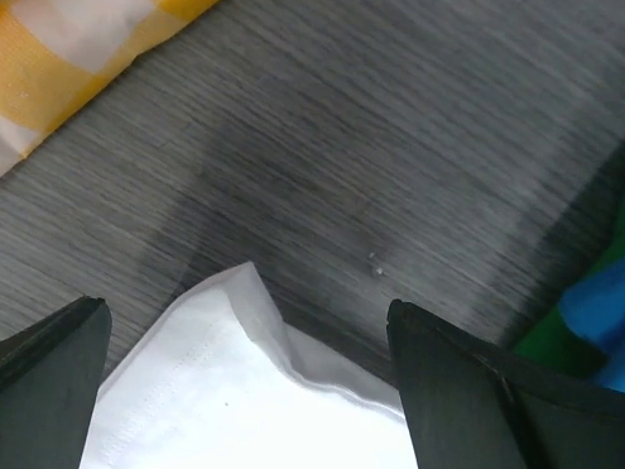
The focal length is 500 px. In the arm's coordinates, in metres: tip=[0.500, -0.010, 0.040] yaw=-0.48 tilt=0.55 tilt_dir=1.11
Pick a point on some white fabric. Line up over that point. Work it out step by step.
White fabric: pixel (239, 436)
Spot straight below the gripper: (247, 310)
Gap right in the picture ≈ -0.004 m
Gap up in the picture ≈ -0.066 m
Picture right, in the arm's axes = (cos(yaw), sin(yaw)) = (cos(-0.48), sin(-0.48)) = (0.887, -0.462)
Picture up, in the arm's axes = (-sin(yaw), cos(yaw)) = (0.462, 0.887)
Move = gap right × picture right + gap up × picture up = -0.004 × (0.887, -0.462) + (-0.066) × (0.462, 0.887) = (-0.034, -0.057) m
New position = tip + move = (0.500, -0.010) + (-0.034, -0.057) = (0.466, -0.067) m
Distance to move = √((-0.034)² + (-0.057)²) = 0.066 m
Lined up already (within 0.02 m)? 0.066 ≥ 0.02, so no
